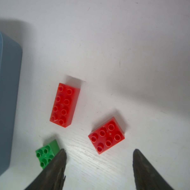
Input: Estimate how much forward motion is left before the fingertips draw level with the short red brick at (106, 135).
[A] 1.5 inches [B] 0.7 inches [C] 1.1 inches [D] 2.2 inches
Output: [D]
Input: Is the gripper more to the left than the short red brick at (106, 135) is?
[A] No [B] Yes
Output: [B]
